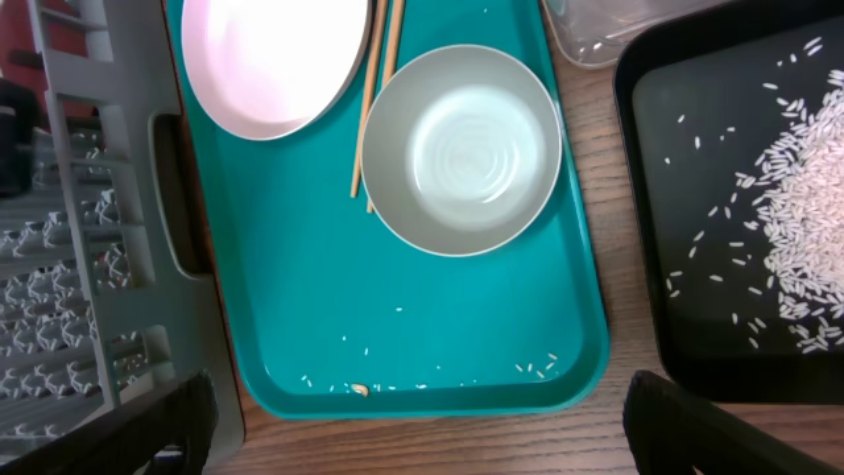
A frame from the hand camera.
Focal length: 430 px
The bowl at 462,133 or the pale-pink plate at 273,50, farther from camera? The pale-pink plate
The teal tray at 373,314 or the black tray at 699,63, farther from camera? The teal tray
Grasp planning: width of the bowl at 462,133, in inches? Roughly 4.6 inches
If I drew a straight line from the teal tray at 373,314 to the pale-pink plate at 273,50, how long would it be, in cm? Roughly 22.8 centimeters
